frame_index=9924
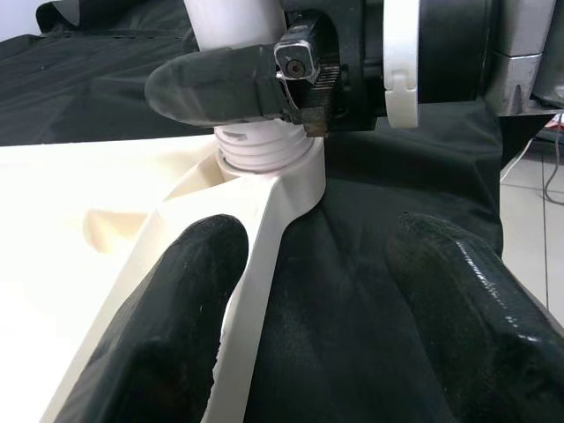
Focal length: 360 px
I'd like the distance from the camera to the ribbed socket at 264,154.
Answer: ~15.6 cm
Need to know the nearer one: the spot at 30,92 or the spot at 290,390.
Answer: the spot at 290,390
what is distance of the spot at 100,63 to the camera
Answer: ~36.5 cm
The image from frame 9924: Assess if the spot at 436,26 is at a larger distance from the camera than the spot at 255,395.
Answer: no
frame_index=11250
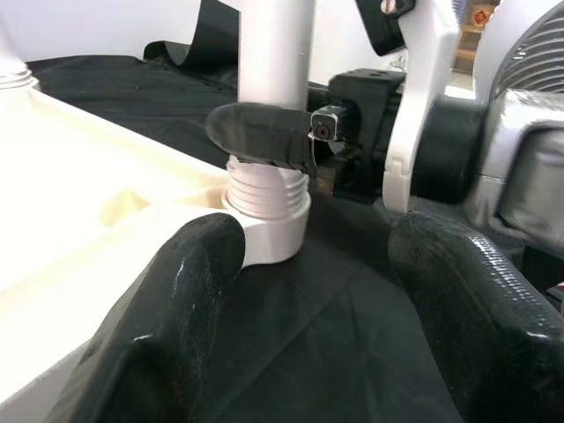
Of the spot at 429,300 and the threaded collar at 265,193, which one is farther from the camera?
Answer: the threaded collar at 265,193
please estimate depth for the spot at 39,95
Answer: ~33.4 cm
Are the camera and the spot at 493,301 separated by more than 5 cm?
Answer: yes
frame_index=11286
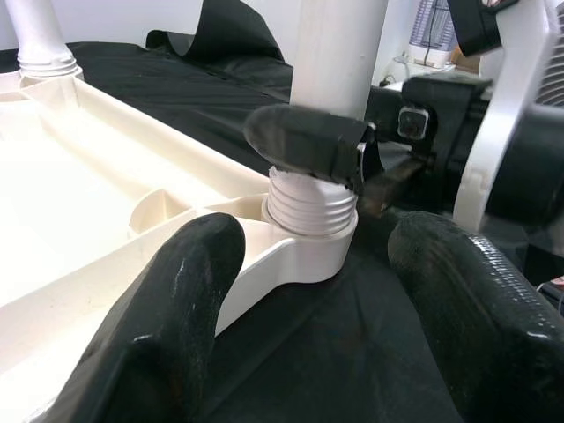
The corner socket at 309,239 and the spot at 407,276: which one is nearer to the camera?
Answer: the spot at 407,276
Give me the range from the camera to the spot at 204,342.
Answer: ~7.0 cm
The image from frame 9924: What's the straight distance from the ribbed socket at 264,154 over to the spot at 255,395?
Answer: ~9.5 cm
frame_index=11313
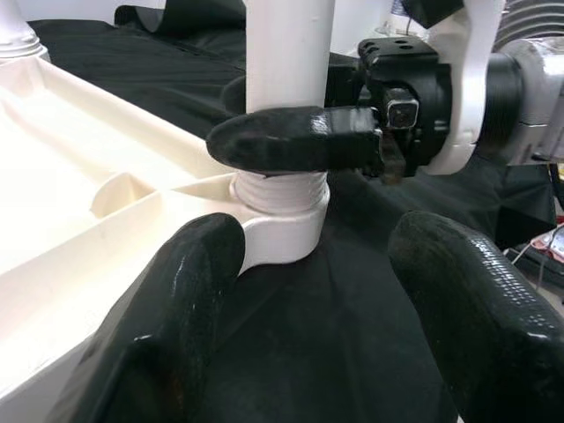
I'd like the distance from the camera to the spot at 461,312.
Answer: ~6.6 cm
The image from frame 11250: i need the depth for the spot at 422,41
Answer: ~12.6 cm
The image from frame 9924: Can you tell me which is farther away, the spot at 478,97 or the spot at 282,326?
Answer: the spot at 282,326
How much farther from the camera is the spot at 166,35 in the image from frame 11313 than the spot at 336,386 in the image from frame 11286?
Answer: 35.5 cm
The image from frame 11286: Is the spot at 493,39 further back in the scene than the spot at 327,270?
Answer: no
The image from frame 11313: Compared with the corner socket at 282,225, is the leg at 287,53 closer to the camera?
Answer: yes
